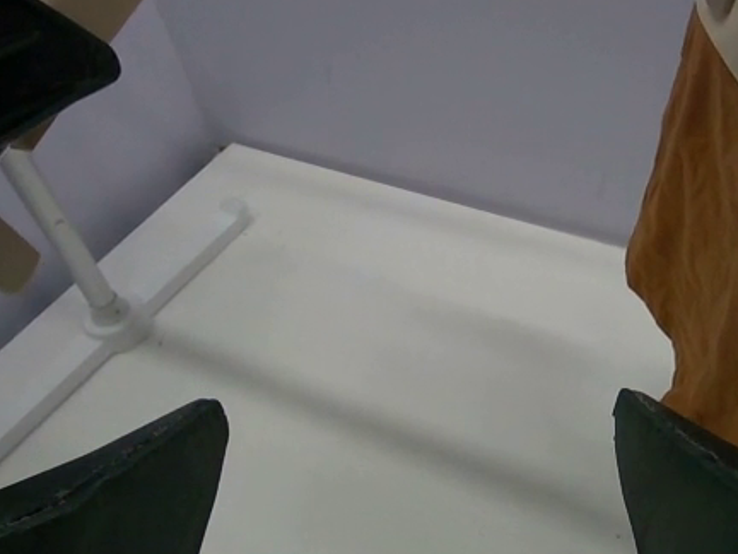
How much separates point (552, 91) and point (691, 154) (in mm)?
282

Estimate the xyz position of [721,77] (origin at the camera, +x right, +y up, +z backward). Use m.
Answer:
(0.161, 0.091, -0.299)

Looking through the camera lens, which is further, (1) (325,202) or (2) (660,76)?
(1) (325,202)

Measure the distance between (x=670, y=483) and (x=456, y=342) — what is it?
50.0cm

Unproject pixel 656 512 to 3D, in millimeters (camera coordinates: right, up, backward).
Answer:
(51, -42, -113)

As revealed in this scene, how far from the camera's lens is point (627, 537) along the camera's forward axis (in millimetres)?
450

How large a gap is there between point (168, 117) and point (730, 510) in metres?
0.858

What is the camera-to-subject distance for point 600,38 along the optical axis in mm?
544

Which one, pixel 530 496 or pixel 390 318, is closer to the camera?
pixel 530 496

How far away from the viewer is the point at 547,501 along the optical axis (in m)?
0.481

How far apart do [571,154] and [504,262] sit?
0.121 metres

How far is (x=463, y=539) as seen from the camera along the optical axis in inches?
18.61

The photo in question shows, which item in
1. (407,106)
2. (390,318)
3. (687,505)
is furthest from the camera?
(407,106)

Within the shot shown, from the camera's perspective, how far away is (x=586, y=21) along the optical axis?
21.29 inches

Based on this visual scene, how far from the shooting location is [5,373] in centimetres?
67.3

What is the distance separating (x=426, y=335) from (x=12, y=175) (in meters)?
0.354

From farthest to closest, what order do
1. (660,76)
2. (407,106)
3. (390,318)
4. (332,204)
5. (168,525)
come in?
(332,204)
(407,106)
(390,318)
(660,76)
(168,525)

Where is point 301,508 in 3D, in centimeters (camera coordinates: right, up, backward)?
(-5.1, -17.8, -51.5)

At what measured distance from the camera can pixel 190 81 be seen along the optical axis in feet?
2.871

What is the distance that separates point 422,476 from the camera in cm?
51.5

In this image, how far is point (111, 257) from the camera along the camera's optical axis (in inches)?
30.43

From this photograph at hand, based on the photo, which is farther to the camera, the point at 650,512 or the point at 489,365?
the point at 489,365

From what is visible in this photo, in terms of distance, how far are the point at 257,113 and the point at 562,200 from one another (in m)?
0.390
